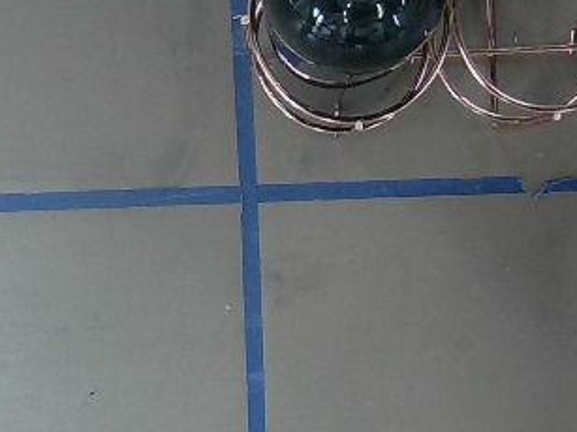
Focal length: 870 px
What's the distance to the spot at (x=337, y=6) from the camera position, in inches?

Around 12.2 inches

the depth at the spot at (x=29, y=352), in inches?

Around 19.4 inches

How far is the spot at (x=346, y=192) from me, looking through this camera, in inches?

Around 19.2 inches

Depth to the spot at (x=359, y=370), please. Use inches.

Around 19.3 inches

